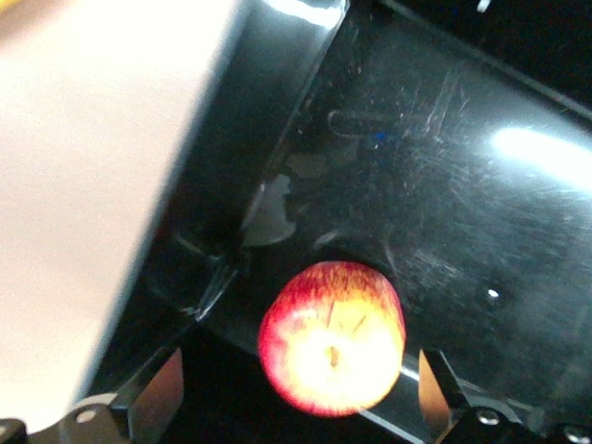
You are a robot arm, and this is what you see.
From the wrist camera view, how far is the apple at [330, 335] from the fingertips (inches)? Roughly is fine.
1 in
